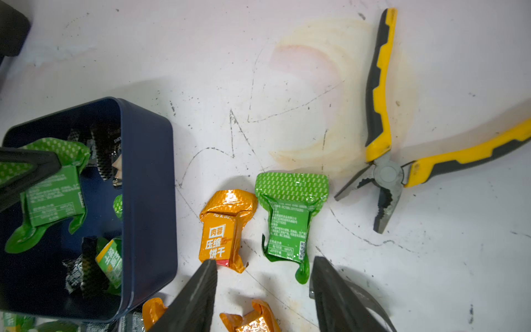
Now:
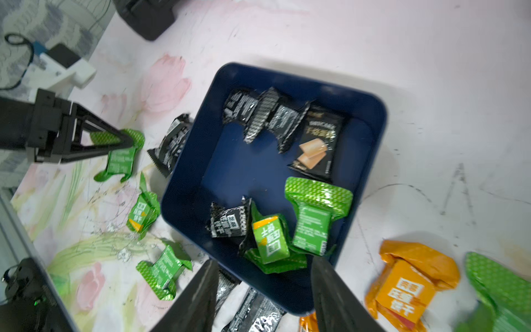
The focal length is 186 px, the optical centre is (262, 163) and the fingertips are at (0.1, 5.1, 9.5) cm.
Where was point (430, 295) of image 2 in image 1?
[233, 228]
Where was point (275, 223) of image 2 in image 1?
[113, 245]
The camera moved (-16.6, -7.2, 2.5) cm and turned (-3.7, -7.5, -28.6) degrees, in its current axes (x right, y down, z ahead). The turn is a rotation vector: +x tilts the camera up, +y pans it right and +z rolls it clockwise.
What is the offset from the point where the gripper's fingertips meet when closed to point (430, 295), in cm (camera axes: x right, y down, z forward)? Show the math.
In image 1: (233, 228)
Lens distortion: small
Corrected for the turn = (233, 228) rotated by (3.7, 7.5, 28.6) degrees = (233, 199)
Shift in x = 233 - 430 = -197 px
Pixels from centre = 233 - 262 = -29 px
Depth = (focal length · move right - pixels from centre · move ahead) / shift = (186 · (-16.6) - (-29) · 2.5) / (-197) = (-3087.6 - (-72.5)) / (-197) = -3015.1 / (-197) = 15.3 cm
Right of the camera ≈ 13.8 cm
Down from the camera ≈ 10.2 cm
From the fingertips = (right, down, depth) - fingertips = (13.8, 10.2, 15.3) - (0.1, 5.1, 9.5) = (13.7, 5.1, 5.8) cm
Would the fingertips close on that exact spot? no
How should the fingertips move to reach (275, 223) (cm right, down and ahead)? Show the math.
In image 1: (113, 245)
Lens distortion: small
Corrected for the turn = (113, 245) rotated by (3.7, 7.5, 28.6) degrees = (135, 158)
Shift in x = 135 - 275 = -140 px
Pixels from centre = 135 - 262 = -127 px
Depth = (focal length · move right - pixels from centre · move ahead) / shift = (186 · (-16.6) - (-127) · 2.5) / (-140) = (-3087.6 - (-317.5)) / (-140) = -2770.1 / (-140) = 19.8 cm
Right of the camera ≈ 1.4 cm
Down from the camera ≈ 5.9 cm
From the fingertips = (right, down, depth) - fingertips = (1.4, 5.9, 19.8) - (0.1, 5.1, 9.5) = (1.3, 0.8, 10.3) cm
Would the fingertips close on that exact spot? no
